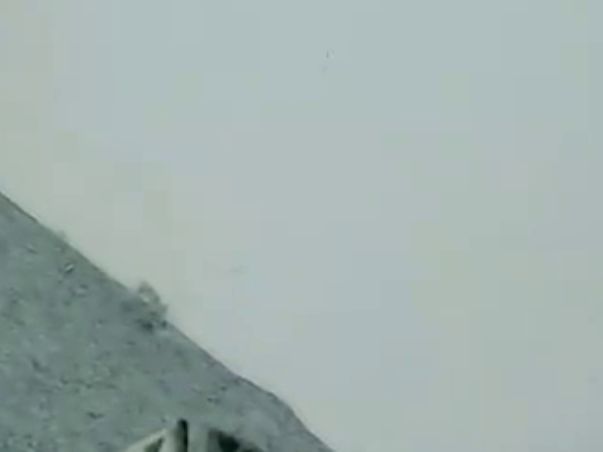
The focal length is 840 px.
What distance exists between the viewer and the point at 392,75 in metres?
0.504

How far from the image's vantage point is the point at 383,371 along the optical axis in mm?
539

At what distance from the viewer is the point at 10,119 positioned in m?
0.601

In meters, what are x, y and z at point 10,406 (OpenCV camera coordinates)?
(-0.131, 0.081, 0.368)

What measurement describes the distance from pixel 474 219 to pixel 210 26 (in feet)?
0.662

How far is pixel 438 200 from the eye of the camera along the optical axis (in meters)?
0.507

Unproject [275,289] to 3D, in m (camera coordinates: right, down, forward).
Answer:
(-0.017, 0.042, 0.556)

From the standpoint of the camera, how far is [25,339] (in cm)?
41.4

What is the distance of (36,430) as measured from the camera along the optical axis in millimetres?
365

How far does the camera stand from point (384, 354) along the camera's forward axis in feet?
1.760

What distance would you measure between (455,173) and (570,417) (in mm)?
165

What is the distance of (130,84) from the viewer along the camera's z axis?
1.852ft

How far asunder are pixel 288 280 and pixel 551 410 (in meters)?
0.185

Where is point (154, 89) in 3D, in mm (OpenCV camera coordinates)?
(-96, -88, 560)

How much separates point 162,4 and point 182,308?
0.653ft

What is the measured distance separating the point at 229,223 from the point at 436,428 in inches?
7.56

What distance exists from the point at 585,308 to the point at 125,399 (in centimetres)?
26.7

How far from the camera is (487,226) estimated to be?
1.639 feet
